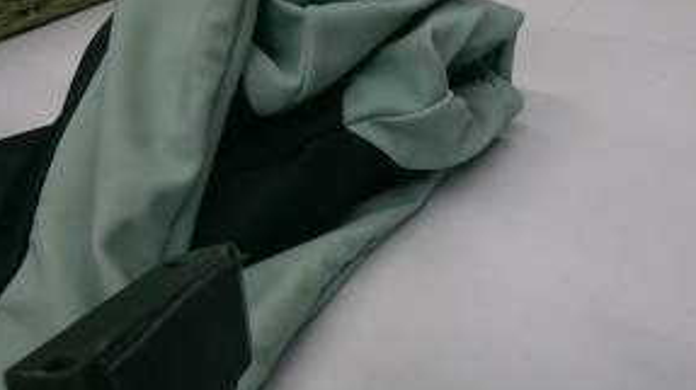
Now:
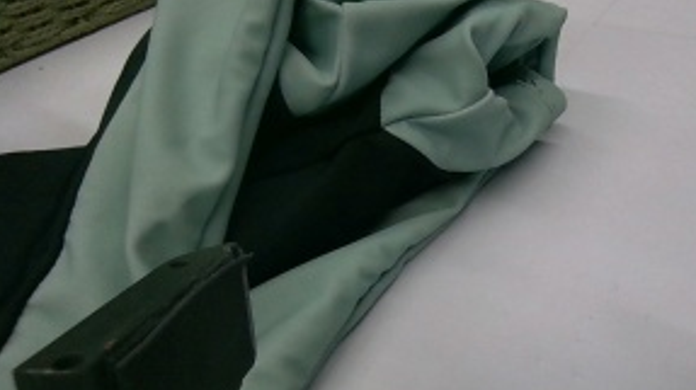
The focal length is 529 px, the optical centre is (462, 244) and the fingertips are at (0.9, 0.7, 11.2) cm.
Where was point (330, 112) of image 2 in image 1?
[295, 113]
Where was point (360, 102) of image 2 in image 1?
[323, 102]
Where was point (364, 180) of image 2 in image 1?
[325, 172]
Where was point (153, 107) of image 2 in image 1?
[116, 105]
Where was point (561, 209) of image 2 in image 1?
[519, 205]
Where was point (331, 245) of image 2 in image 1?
[295, 240]
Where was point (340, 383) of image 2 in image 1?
[303, 371]
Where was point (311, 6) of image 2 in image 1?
[275, 7]
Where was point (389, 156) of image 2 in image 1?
[351, 154]
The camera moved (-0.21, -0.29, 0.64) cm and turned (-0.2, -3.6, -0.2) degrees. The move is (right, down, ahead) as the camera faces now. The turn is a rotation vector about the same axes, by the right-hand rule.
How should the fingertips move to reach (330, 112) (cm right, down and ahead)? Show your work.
Match in image 1: (295, 113)
Lens distortion: small
With the camera's turn undone = (295, 113) rotated by (0.2, 3.6, 0.2) degrees = (331, 113)
Parallax in x = 331 - 330 = 1 px, too small to triangulate
Depth: about 15.9 cm
Right of the camera = (x - centre x) * depth / focal length = (330 - 462) * 15.9 / 529 = -4.0 cm
Down from the camera = (y - centre y) * depth / focal length = (112 - 244) * 15.9 / 529 = -4.0 cm
From the fingertips = (right, down, depth) - fingertips = (-4.0, -4.0, 15.9) - (0.9, 0.7, 11.2) = (-4.9, -4.7, 4.7) cm
Would the fingertips close on that exact spot? no
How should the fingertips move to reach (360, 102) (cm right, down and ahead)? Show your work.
Match in image 1: (323, 102)
Lens distortion: small
With the camera's turn undone = (323, 102) rotated by (0.2, 3.6, 0.2) degrees = (358, 102)
Parallax in x = 358 - 360 = -2 px, too small to triangulate
Depth: about 16.1 cm
Right of the camera = (x - centre x) * depth / focal length = (360 - 462) * 16.1 / 529 = -3.1 cm
Down from the camera = (y - centre y) * depth / focal length = (102 - 244) * 16.1 / 529 = -4.3 cm
From the fingertips = (right, down, depth) - fingertips = (-3.1, -4.3, 16.1) - (0.9, 0.7, 11.2) = (-4.0, -5.0, 4.9) cm
Would the fingertips close on that exact spot? no
